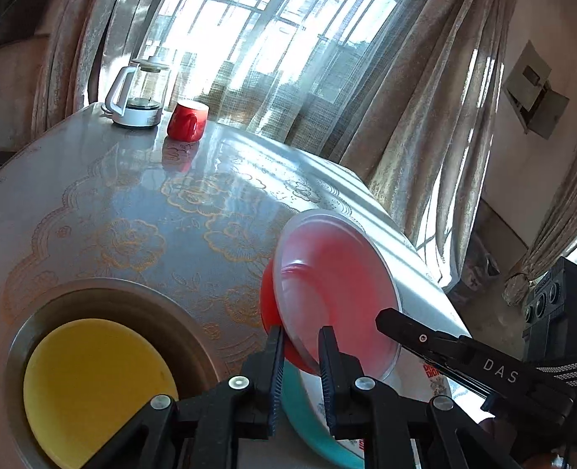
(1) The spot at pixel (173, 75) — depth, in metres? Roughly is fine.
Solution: 0.81 m
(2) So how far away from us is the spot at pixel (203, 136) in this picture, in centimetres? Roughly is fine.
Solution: 62 cm
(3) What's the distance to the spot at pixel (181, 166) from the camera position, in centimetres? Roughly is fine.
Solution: 45 cm
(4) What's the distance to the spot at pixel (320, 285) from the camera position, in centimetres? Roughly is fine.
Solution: 20 cm
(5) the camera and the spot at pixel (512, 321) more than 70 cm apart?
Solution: yep
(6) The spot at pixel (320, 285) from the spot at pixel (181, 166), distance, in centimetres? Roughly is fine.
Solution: 38 cm
